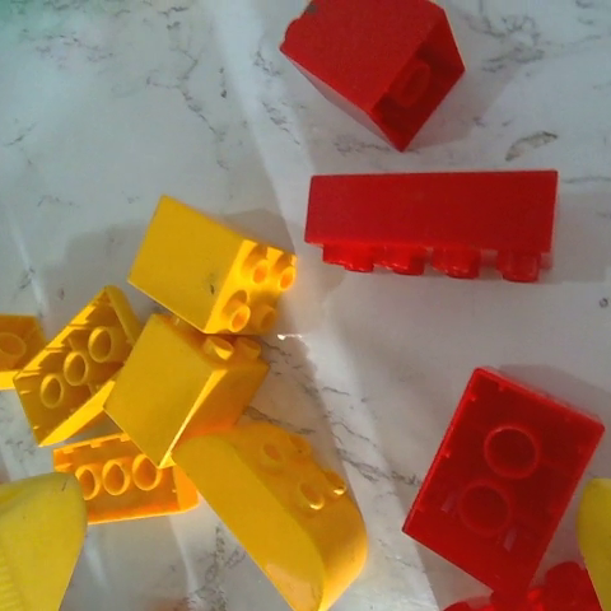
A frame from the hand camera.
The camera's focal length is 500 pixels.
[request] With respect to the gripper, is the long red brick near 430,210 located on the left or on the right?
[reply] I'm going with right.
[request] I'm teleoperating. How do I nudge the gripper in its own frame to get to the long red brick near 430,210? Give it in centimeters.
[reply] The TCP reaches the long red brick near 430,210 after a tool-frame translation of 2.4 centimeters to the right, 4.2 centimeters up and 5.4 centimeters forward.
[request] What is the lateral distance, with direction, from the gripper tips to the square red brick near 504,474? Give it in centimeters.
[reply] Looks like 4.2 centimeters to the right.
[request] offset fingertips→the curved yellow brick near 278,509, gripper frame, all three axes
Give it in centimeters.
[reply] It needs 1.5 centimeters to the left, 3.6 centimeters down and 3.3 centimeters forward.
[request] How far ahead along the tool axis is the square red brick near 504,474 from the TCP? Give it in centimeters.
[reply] 2.5 centimeters or so.
